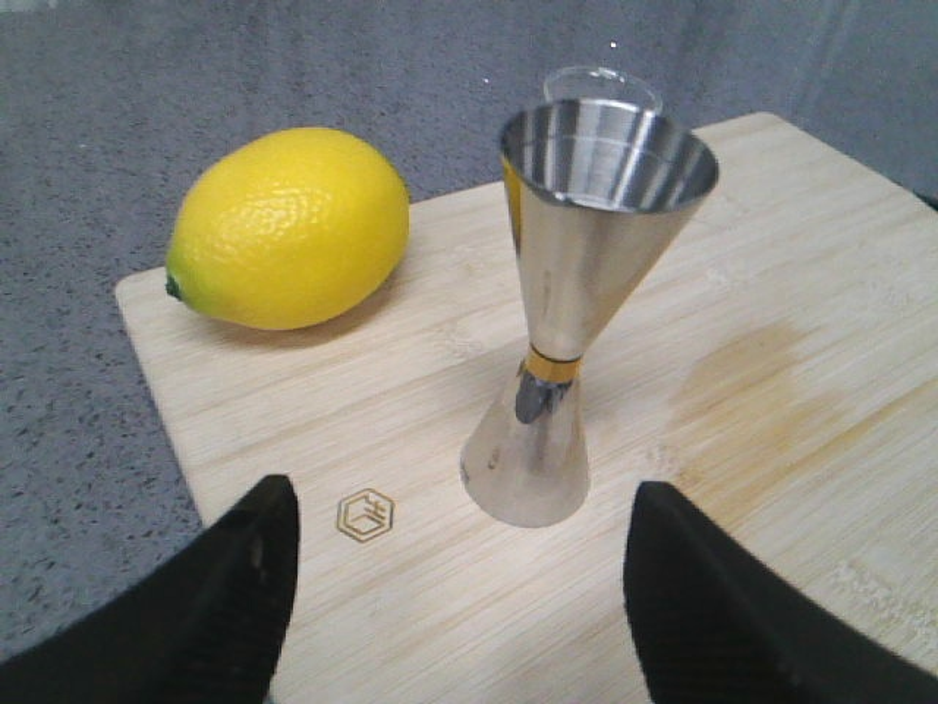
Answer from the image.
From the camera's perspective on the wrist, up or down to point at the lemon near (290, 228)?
Up.
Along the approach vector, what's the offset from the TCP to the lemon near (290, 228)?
127 mm.
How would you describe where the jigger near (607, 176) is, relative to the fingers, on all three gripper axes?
33 mm right, 45 mm up, 72 mm forward.
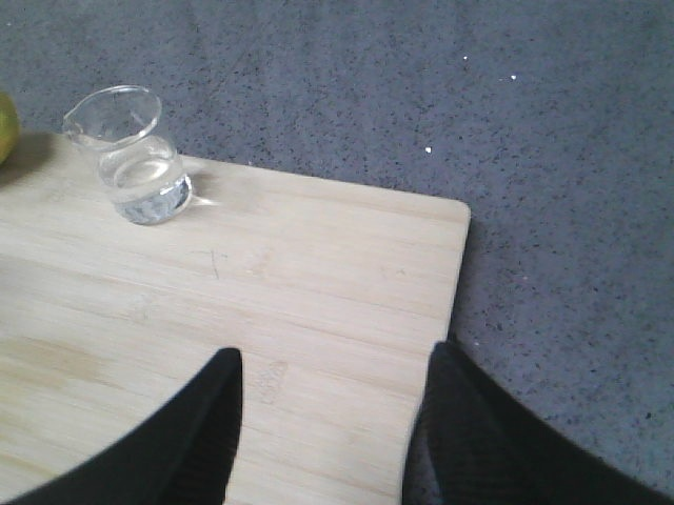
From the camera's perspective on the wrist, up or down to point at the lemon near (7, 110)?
Up.
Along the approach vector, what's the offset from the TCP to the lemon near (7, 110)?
225 mm.
